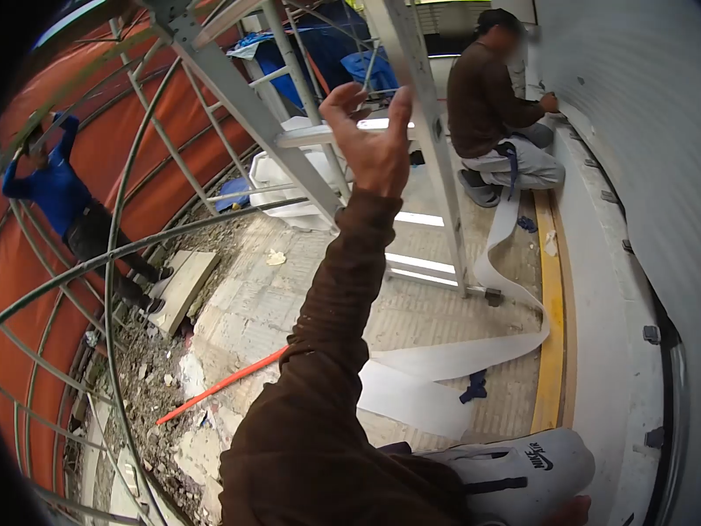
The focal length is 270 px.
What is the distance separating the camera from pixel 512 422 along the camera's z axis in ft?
1.991

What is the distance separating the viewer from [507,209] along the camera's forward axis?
1.165 metres

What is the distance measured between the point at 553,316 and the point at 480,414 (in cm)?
45.6

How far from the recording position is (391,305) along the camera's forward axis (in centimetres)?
103.2

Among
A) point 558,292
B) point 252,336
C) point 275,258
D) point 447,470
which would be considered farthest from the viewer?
point 275,258

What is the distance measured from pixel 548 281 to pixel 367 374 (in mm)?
787

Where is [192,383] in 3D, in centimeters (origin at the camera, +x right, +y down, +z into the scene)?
(-83.4, 60.2, 111.6)

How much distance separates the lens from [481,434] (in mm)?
620

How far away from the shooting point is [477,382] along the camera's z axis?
0.725m

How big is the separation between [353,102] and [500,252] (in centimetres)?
100.6

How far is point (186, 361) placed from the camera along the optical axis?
48.68 inches

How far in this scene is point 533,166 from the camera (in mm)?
885

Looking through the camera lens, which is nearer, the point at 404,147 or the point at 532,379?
the point at 404,147

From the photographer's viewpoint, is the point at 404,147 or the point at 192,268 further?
the point at 192,268

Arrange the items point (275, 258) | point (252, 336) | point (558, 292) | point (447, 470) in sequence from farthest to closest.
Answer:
point (275, 258)
point (252, 336)
point (558, 292)
point (447, 470)

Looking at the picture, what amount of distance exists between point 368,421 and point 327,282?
26.43 inches

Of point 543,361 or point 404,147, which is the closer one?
point 404,147

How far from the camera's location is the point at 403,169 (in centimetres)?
25.8

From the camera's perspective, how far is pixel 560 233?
37.94 inches

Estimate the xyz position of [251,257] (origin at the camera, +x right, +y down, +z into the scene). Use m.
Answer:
(-0.602, -0.038, 1.551)

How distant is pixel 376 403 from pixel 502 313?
0.552m

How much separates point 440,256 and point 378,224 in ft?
2.888

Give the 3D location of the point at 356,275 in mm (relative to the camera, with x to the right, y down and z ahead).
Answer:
(6, 14, 311)
